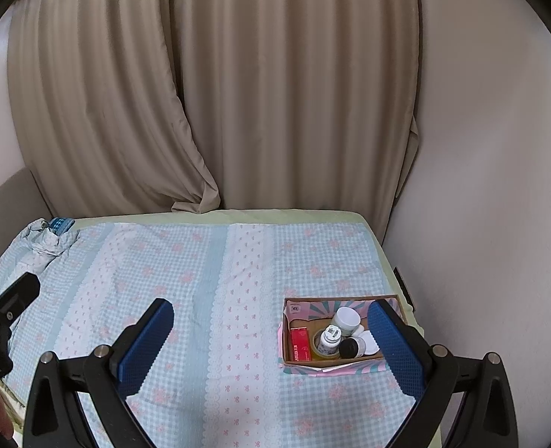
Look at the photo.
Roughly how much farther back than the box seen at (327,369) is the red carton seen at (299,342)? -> around 9.5 cm
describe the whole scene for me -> The camera looks across a bed covered with a pale blue and white patterned sheet, with long grey-beige curtains behind it. An open box on the right side of the bed holds a red item and several white and black rounded items. Dark gripper parts with blue pads show at the bottom of the frame.
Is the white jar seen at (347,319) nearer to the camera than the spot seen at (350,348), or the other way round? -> the spot seen at (350,348)
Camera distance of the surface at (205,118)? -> around 82.9 cm
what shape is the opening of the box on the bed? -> It's roughly rectangular.
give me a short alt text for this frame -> Robot gripper view of a bed with an open box of small items on it, in front of closed curtains.
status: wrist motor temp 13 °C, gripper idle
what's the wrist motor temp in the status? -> The wrist motor temp is 13 °C.
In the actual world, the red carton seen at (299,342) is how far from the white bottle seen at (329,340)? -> around 8.7 cm
